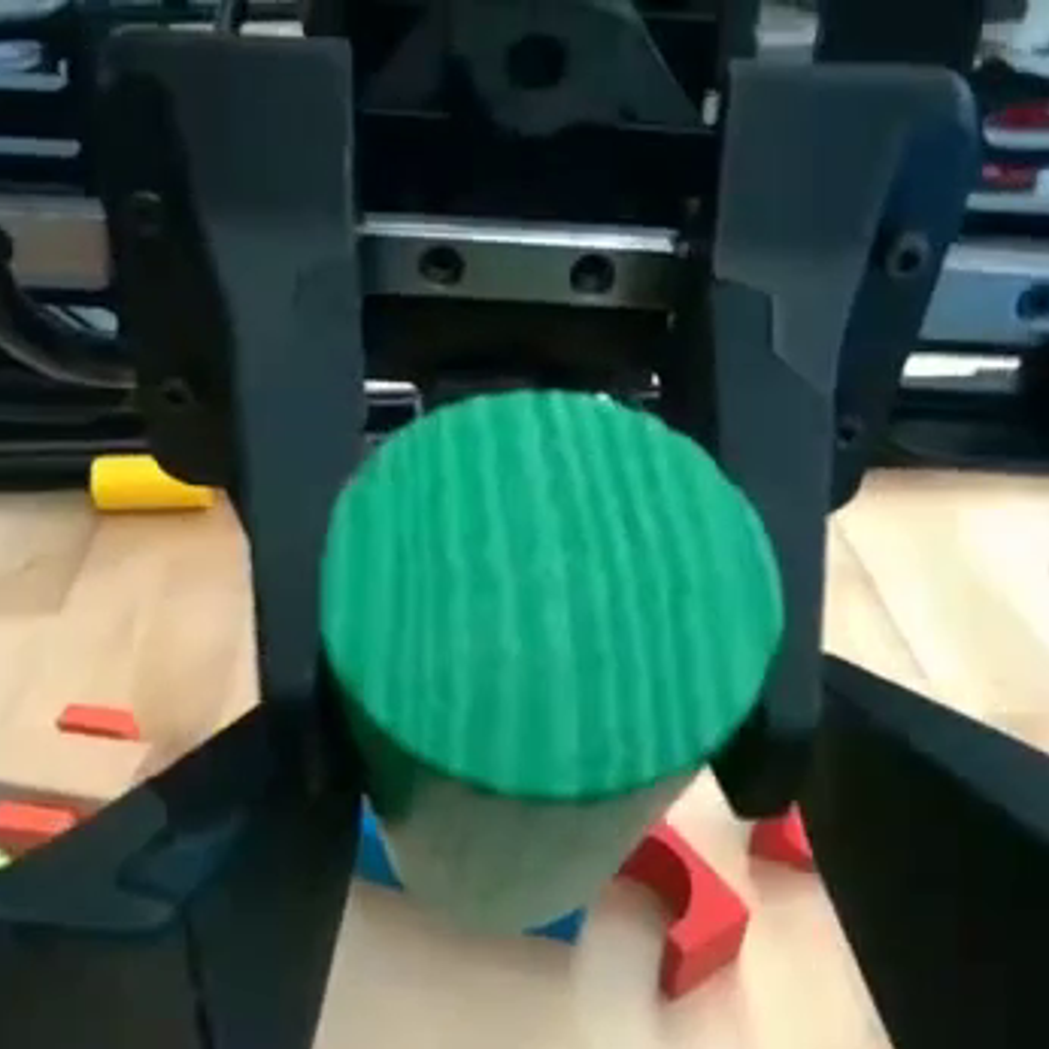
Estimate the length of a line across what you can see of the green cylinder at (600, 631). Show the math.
Physical size ≈ 3.0 cm
Opposite edges: (346, 711), (775, 578)
Apparent size = √((775 - 346)² + (711 - 578)²) = 449 px
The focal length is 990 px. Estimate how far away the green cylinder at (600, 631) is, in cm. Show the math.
Depth = focal length × physical size / apparent size = 990 × 3.0 / 449 = 6.6 cm
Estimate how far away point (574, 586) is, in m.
0.066
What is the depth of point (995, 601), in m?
0.488
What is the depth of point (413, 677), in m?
0.064
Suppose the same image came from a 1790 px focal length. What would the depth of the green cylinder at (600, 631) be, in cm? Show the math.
Depth = focal length × physical size / apparent size = 1790 × 3.0 / 449 = 12.0 cm
